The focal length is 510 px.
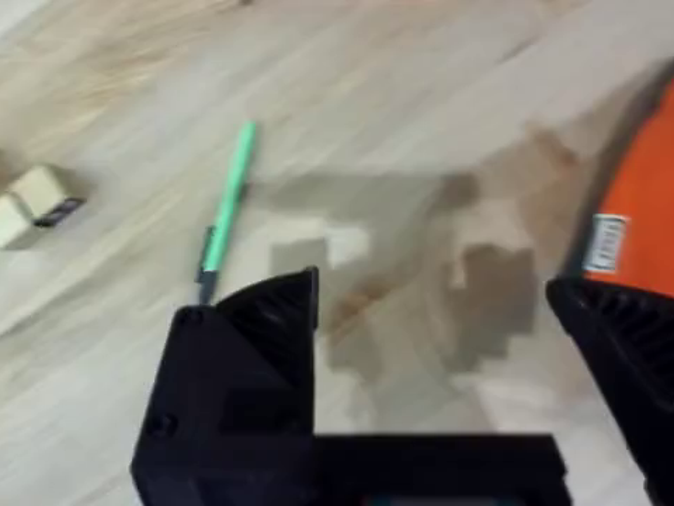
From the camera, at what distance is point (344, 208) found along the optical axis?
0.376 meters

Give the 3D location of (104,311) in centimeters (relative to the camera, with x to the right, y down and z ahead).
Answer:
(-17.4, 4.4, 37.6)

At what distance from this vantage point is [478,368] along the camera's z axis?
1.227ft

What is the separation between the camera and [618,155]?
14.78 inches

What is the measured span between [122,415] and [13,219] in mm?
160

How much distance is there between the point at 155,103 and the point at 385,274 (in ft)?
0.698

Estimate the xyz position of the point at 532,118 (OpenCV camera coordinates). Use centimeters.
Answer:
(14.1, -9.7, 37.6)

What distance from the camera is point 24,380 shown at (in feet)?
1.235

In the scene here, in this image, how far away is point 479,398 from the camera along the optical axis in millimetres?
374

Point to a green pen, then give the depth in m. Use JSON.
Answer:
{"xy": [229, 208], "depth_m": 0.368}

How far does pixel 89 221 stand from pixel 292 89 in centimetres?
18.1

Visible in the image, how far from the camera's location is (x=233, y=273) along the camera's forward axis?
0.376 metres

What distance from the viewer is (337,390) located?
1.228ft

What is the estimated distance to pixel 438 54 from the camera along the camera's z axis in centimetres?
37.7

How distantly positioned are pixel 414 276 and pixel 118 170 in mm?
233
